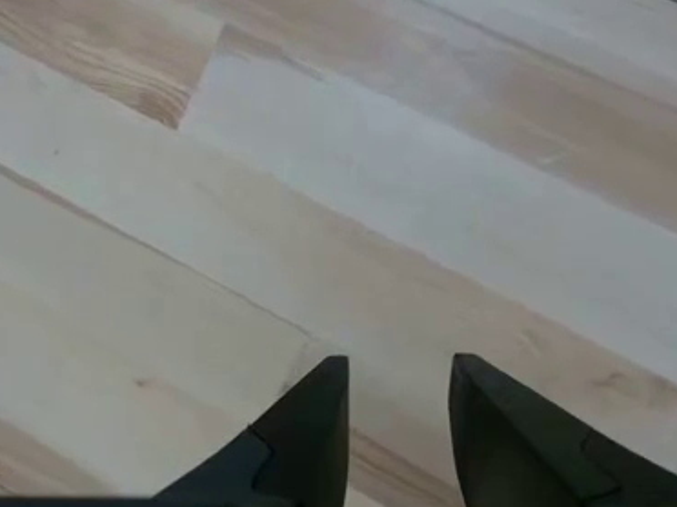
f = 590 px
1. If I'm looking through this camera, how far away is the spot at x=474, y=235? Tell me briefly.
Estimated at 20.6cm.
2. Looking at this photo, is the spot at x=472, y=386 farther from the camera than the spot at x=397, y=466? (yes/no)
No.
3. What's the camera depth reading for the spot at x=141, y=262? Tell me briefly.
About 23.1cm.
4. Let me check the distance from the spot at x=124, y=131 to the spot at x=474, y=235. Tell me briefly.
Looks like 14.0cm.
